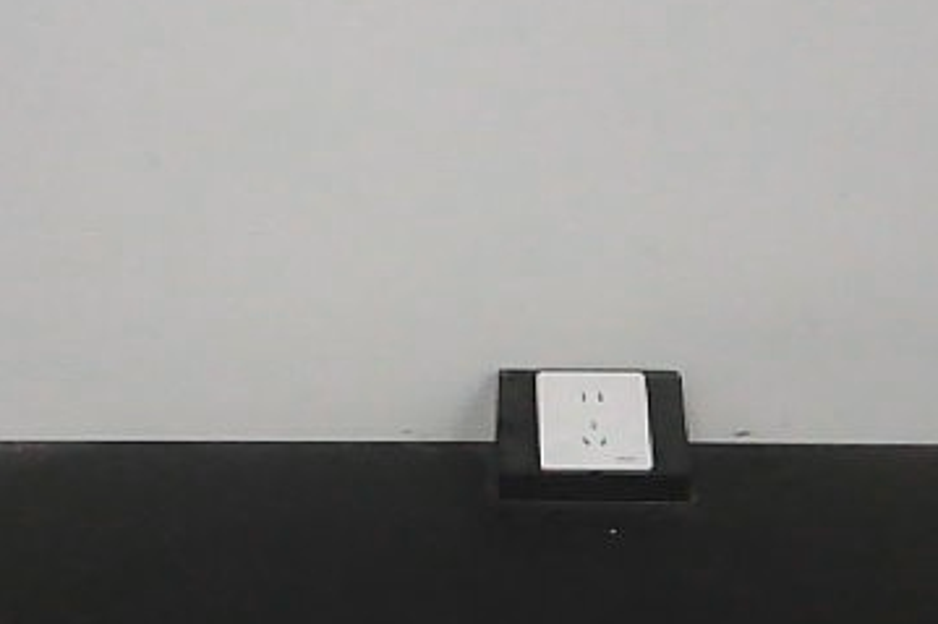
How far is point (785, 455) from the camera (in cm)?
104.4
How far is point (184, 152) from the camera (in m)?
0.95
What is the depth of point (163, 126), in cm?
95.0
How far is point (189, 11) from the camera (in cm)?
91.7
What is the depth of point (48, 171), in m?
0.97
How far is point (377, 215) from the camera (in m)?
0.98
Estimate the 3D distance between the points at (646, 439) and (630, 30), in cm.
30.3
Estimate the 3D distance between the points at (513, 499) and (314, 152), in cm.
30.2
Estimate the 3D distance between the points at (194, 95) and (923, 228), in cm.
56.0
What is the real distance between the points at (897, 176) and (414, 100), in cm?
36.9
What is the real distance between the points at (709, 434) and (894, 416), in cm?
15.4
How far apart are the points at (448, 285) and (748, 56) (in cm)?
28.2
